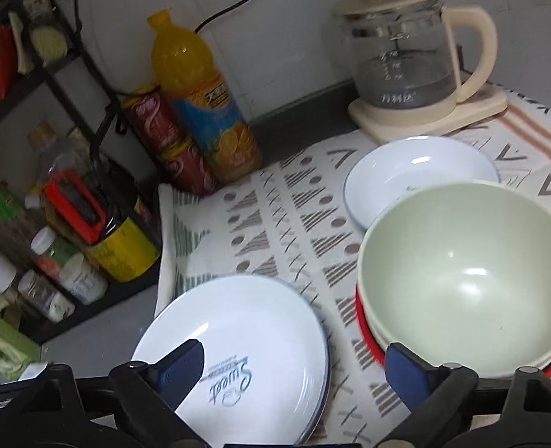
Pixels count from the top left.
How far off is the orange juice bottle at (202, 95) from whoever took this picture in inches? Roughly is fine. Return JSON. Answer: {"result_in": 18}
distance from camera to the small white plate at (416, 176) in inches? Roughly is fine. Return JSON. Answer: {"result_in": 16}
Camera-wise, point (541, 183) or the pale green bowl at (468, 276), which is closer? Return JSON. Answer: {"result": "pale green bowl at (468, 276)"}
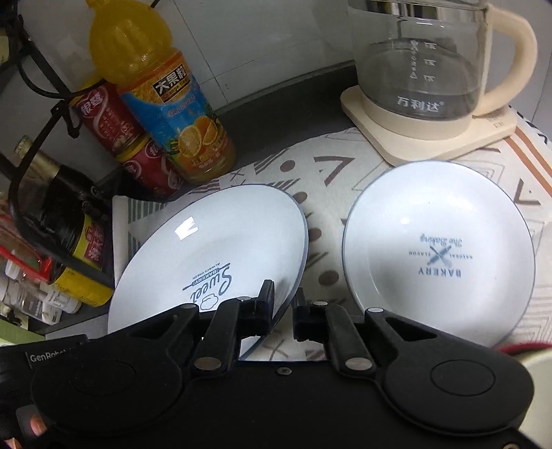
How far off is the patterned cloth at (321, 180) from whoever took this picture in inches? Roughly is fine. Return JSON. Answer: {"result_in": 11}
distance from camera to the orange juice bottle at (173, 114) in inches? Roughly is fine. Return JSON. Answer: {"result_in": 9}
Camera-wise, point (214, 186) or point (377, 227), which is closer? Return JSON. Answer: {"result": "point (377, 227)"}
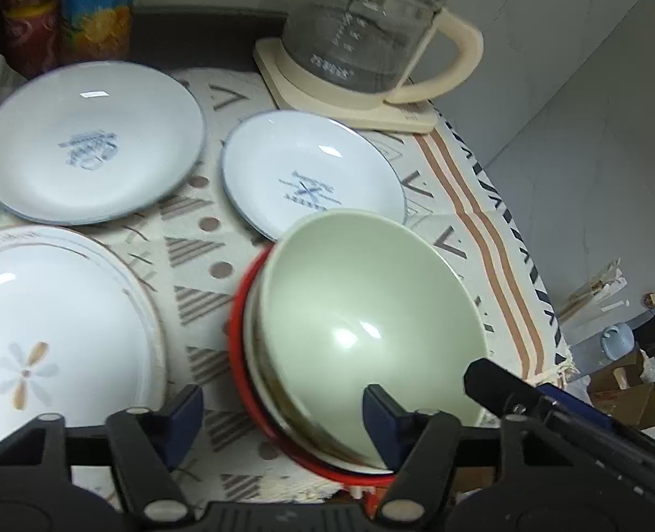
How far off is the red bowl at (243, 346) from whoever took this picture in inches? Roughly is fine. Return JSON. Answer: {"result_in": 8}
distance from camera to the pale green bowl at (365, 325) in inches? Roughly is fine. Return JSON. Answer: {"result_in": 11}
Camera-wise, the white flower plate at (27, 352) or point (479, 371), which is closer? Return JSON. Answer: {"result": "point (479, 371)"}
